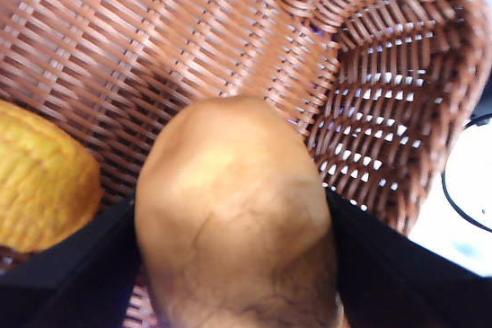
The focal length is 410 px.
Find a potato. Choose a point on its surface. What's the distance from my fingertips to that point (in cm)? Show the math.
Where the fingertips would meet: at (233, 201), depth ≈ 13.3 cm
Potato: at (232, 217), depth ≈ 9.6 cm
Forward = object depth - fingertip depth = 9.6 - 13.3 = -3.7 cm
Right of the fingertips ≈ 0.0 cm
Down from the fingertips ≈ -0.4 cm
Straight-line distance = √(forward² + right² + down²) = √((-3.7)² + 0.0² + (-0.4)²) = 3.7 cm
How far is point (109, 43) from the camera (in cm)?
19.8
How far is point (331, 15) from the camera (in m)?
0.227
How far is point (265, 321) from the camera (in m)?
0.096
